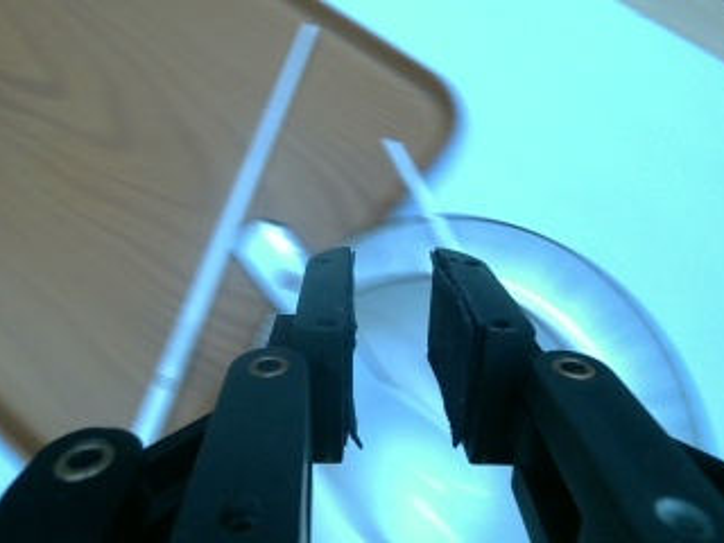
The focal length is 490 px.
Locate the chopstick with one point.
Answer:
(231, 227)

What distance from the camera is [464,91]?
0.945 ft

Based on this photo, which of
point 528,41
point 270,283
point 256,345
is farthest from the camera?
point 528,41

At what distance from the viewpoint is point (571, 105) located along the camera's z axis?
0.294 meters

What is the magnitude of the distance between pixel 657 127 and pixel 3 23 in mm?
381

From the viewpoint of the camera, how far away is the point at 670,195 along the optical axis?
0.912ft

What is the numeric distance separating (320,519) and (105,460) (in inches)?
5.26

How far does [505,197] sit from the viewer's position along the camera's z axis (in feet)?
0.865

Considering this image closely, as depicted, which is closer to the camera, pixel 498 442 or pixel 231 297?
pixel 498 442

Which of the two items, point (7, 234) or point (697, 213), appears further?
point (697, 213)

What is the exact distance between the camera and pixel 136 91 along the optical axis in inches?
10.23

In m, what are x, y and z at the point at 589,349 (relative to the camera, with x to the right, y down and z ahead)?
(0.101, 0.035, 0.221)

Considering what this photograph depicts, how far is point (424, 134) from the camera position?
10.62 inches

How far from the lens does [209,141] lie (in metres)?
0.253

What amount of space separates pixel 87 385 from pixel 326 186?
0.142 meters

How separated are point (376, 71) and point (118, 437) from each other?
26.2cm

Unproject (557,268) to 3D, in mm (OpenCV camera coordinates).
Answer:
(88, -2, 224)

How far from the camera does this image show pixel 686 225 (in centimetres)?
27.2

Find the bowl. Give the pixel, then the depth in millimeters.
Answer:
(607,329), 218 millimeters
